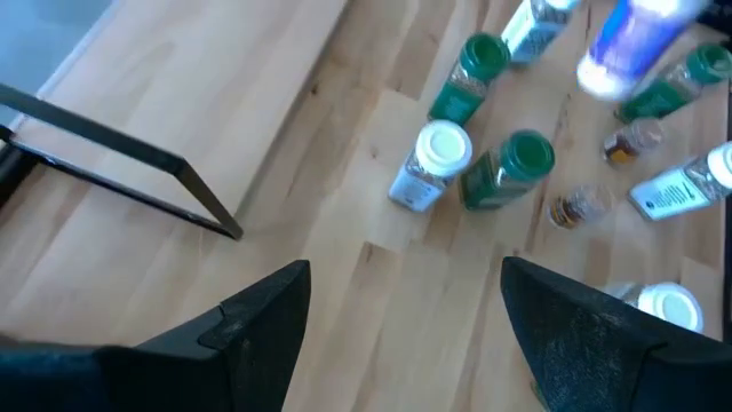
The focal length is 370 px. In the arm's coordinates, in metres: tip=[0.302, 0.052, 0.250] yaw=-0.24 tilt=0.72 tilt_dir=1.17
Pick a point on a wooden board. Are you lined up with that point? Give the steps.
Wooden board: at (112, 270)
Spot straight below the gripper: (341, 326)
Gap right in the picture ≈ -0.209 m
Gap up in the picture ≈ 0.046 m
Picture right, in the arm's axes = (cos(yaw), sin(yaw)) = (cos(-0.24), sin(-0.24)) = (0.971, -0.238)
Picture up, in the arm's axes = (-sin(yaw), cos(yaw)) = (0.238, 0.971)
Move = gap right · picture right + gap up · picture up = -0.209 · (0.971, -0.238) + 0.046 · (0.238, 0.971) = (-0.192, 0.094) m
New position = tip + move = (0.302, 0.052) + (-0.192, 0.094) = (0.110, 0.146) m
Distance to move = √((-0.192)² + 0.094²) = 0.214 m
Lined up (within 0.02 m)? 0.214 ≥ 0.02, so no
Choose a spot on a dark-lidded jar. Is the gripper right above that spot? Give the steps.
Dark-lidded jar: at (511, 166)
Spot straight below the gripper: (341, 326)
Gap right in the picture ≈ 0.133 m
Gap up in the picture ≈ 0.123 m
Picture right, in the arm's axes = (cos(yaw), sin(yaw)) = (cos(-0.24), sin(-0.24)) = (0.971, -0.238)
Picture up, in the arm's axes = (-sin(yaw), cos(yaw)) = (0.238, 0.971)
Move = gap right · picture right + gap up · picture up = 0.133 · (0.971, -0.238) + 0.123 · (0.238, 0.971) = (0.158, 0.088) m
New position = tip + move = (0.302, 0.052) + (0.158, 0.088) = (0.460, 0.140) m
Distance to move = √(0.158² + 0.088²) = 0.181 m
Lined up (within 0.02 m)? 0.181 ≥ 0.02, so no
